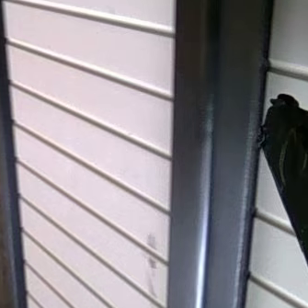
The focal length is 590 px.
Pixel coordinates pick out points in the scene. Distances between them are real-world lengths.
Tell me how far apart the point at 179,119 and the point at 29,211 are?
0.488 feet

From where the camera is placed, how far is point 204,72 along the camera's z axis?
0.531 feet

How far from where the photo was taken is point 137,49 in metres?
0.190

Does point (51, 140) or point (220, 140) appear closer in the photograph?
point (220, 140)

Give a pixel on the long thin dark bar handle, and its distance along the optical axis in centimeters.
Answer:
[218,89], 16.4 centimeters

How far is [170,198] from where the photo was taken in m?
0.187

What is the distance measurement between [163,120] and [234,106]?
32 mm

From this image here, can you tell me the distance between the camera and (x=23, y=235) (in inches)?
12.45

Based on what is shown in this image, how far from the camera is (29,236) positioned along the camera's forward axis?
309mm

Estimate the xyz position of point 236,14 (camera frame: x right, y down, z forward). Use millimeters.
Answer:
(19, -34, 154)

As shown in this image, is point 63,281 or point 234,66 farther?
point 63,281

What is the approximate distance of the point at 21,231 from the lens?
1.048 feet

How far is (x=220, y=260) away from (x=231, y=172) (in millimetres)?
28

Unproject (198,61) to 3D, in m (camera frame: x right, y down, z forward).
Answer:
(0.011, -0.024, 0.162)

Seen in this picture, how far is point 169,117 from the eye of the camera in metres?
0.189

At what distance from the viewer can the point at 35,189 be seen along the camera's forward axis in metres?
0.287

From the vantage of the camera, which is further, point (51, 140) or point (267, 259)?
point (51, 140)

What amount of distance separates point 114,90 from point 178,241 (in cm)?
5.7
